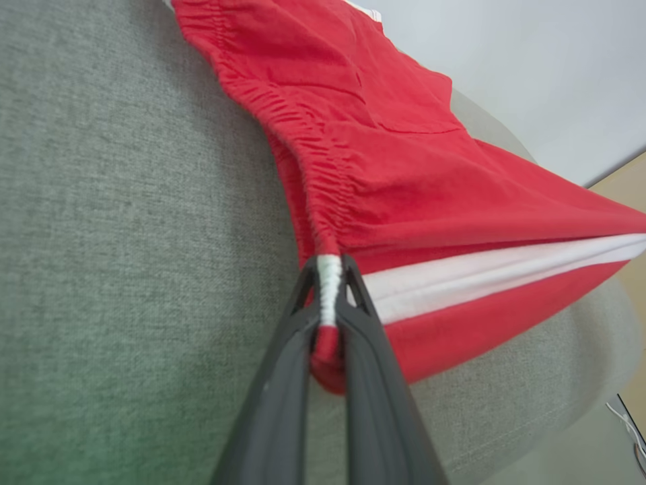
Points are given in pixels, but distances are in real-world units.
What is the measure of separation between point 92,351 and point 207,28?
12.3cm

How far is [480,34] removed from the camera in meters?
0.639

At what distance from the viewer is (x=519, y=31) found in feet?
2.109

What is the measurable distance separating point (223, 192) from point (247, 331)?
5.1cm

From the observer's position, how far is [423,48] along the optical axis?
25.20 inches

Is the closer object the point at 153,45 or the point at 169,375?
the point at 169,375

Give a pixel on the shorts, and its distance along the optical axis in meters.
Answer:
(377,155), 0.135 meters

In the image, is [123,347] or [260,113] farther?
[260,113]

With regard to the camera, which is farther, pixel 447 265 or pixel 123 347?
pixel 447 265

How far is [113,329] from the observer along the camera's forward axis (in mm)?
87

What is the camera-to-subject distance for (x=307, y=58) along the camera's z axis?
0.469 feet

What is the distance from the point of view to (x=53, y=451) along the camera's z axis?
0.072 metres

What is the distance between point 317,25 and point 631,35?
0.915m

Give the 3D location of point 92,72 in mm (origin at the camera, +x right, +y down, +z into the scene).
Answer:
(-79, -58, 108)

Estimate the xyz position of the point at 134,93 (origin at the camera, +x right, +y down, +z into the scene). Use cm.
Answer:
(-6.8, -5.3, 11.5)

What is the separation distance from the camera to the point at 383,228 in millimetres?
129

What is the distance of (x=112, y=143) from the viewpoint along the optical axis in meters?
0.103
